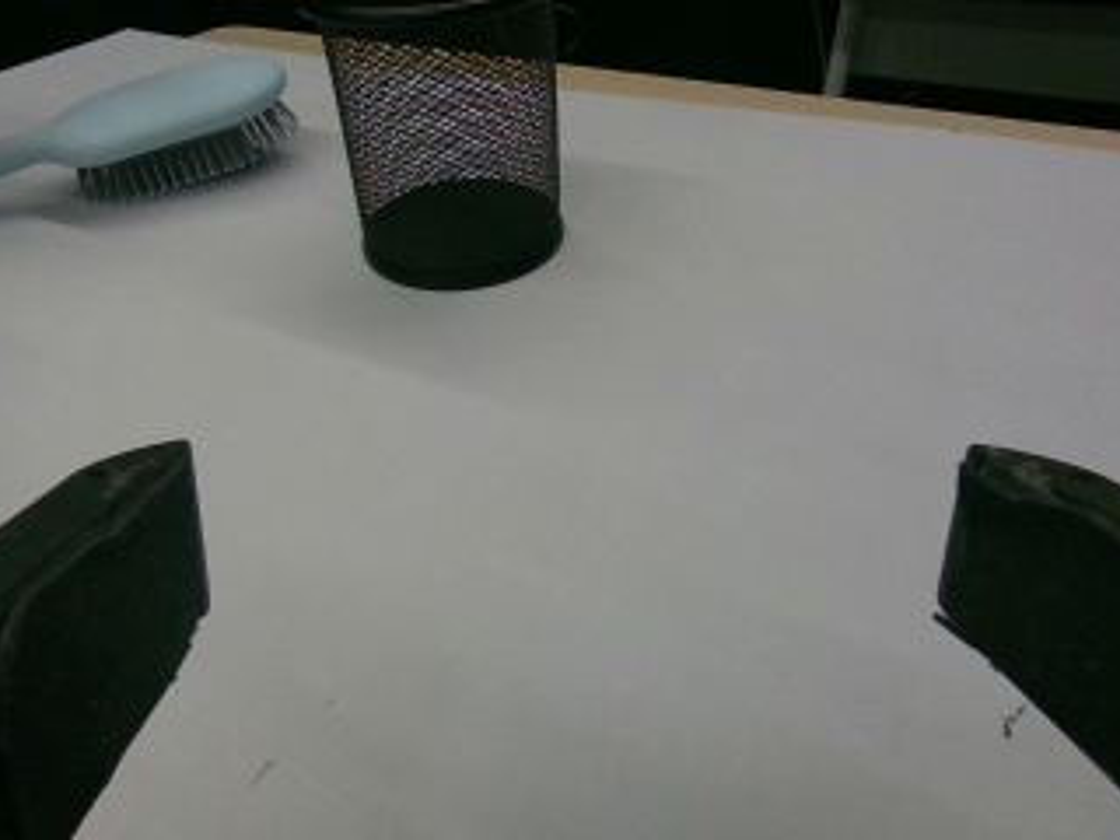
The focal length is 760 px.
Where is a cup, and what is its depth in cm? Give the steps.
Location: (453, 148)
Opposite edges: (349, 147), (559, 139)
Apparent span = √((559 - 349)² + (147 - 139)²) = 210 px
Real span ≈ 7.5 cm
Distance = focal length · real span / apparent span = 760 · 7.5 / 210 = 27.1 cm
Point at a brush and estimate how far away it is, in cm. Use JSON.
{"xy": [92, 131], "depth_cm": 34.3}
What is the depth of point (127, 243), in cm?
33.8
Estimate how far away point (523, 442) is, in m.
0.225
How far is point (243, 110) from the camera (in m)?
0.356
